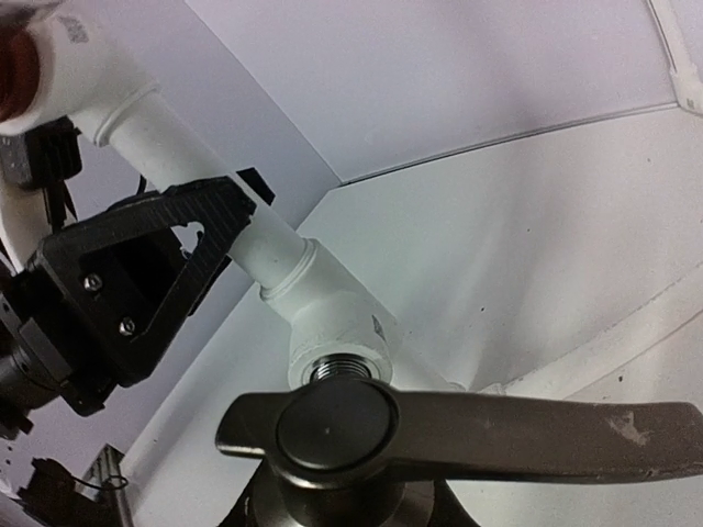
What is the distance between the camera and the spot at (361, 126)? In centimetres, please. 69.4 cm
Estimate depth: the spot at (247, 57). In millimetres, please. 699 mm
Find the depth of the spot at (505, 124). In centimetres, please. 50.4 cm
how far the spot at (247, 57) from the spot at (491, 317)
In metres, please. 0.707 m
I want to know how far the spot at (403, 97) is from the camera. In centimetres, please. 58.1 cm
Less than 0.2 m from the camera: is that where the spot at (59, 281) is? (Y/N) Y
